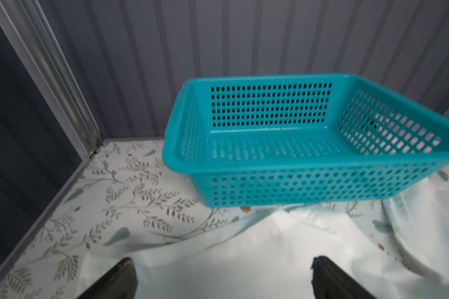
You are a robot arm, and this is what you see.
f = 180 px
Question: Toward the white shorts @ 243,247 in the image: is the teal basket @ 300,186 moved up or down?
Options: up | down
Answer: down

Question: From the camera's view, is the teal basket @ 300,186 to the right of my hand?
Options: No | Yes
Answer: Yes

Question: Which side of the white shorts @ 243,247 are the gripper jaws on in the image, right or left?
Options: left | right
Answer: left

